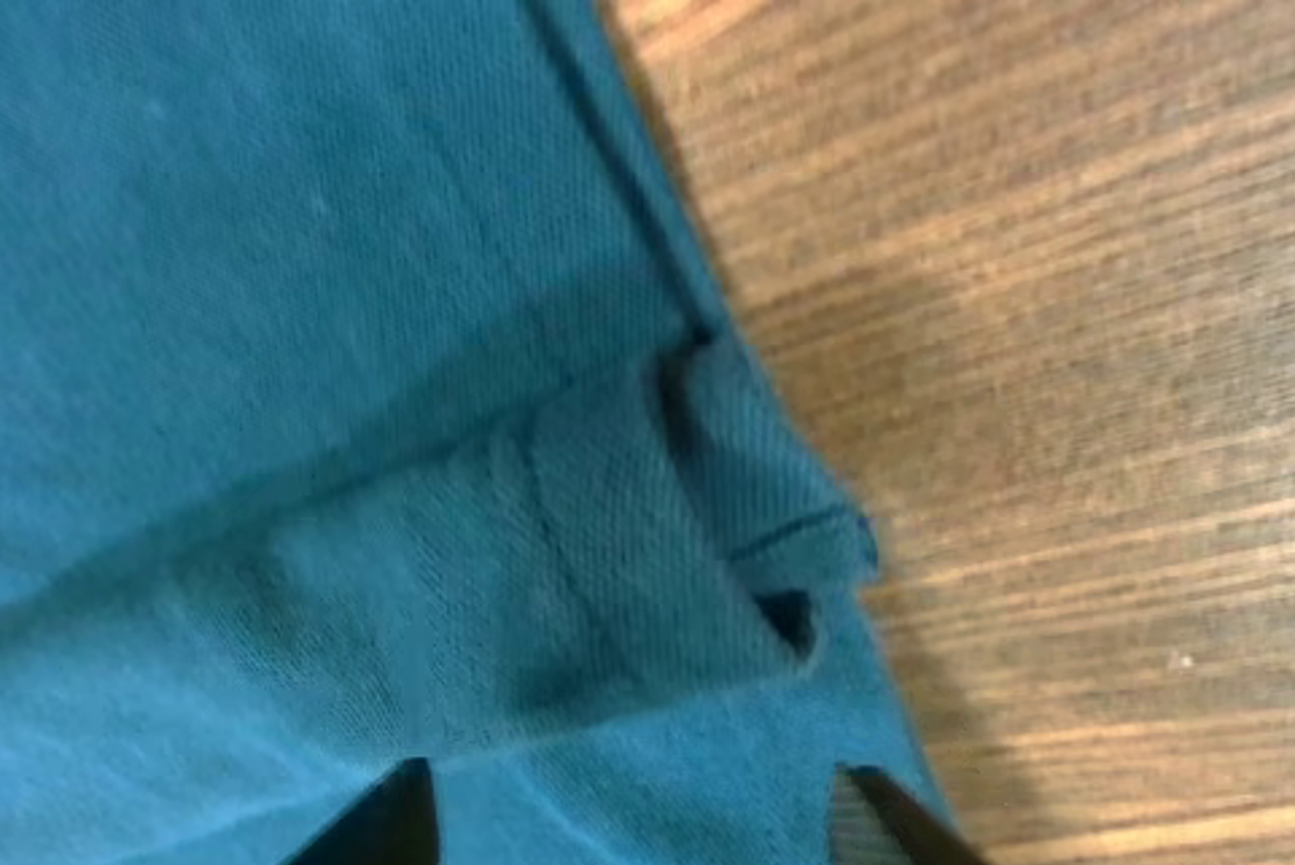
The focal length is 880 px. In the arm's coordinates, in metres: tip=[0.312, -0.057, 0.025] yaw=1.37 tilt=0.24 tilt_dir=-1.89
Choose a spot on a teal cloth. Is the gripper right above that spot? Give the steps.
Teal cloth: pixel (319, 486)
Going straight down, the gripper lands at: (693, 683)
Offset right in the picture: about -0.065 m
Offset up in the picture: about 0.014 m
Picture right, in the arm's axes = (cos(yaw), sin(yaw)) = (cos(1.37), sin(1.37)) = (0.199, 0.980)
Picture up, in the arm's axes = (-sin(yaw), cos(yaw)) = (-0.980, 0.199)
Move = offset right * picture right + offset up * picture up = -0.065 * (0.199, 0.980) + 0.014 * (-0.980, 0.199) = (-0.027, -0.061) m
Goal = tip + move = (0.312, -0.057) + (-0.027, -0.061) = (0.285, -0.118) m
Distance to move = sqrt((-0.027)^2 + (-0.061)^2) = 0.067 m
Lined up (within 0.02 m)? 0.067 >= 0.02, so no
